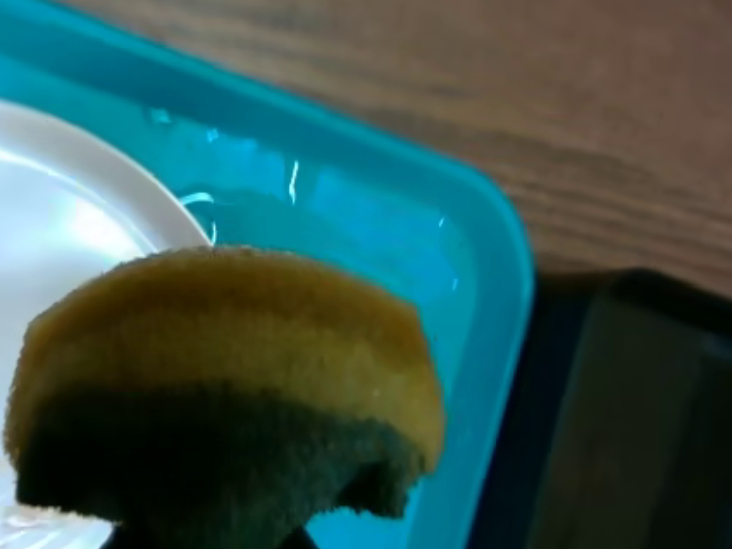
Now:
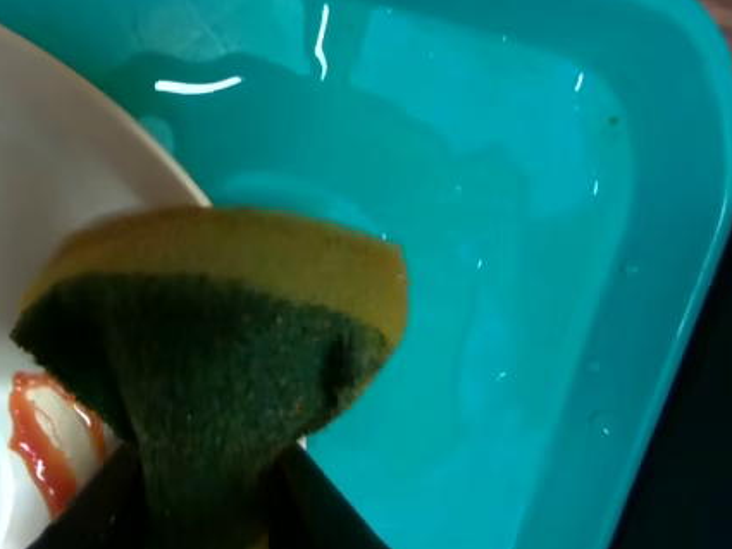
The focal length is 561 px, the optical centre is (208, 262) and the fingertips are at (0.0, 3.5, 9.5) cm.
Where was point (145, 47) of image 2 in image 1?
[198, 179]
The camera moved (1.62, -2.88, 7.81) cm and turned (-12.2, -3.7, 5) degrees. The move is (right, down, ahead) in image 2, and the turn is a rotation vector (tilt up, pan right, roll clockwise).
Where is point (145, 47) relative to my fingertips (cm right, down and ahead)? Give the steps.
Same point in image 1: (198, 179)
Lens distortion: small
Without the rotation = (198, 179) rotated by (12.2, 3.7, -5) degrees = (222, 51)
Parallax in x = 222 - 145 = 77 px
Pixels from centre = 222 - 208 = 14 px
Depth = (focal length * move right - pixels from centre * move ahead) / parallax = (561 * 1.62 - 14 * 7.81) / 77 = (908.82 - 109.34) / 77 = 799.48 / 77 = 10.4 cm
Right of the camera = (x - centre x) * depth / focal length = (145 - 208) * 10.4 / 561 = -1.2 cm
Down from the camera = (y - centre y) * depth / focal length = (47 - 262) * 10.4 / 561 = -4.0 cm
From the fingertips = (right, down, depth) - fingertips = (-1.2, -4.0, 10.4) - (0.0, 3.5, 9.5) = (-1.2, -7.5, 0.9) cm
Is that point where the fingertips would close? no
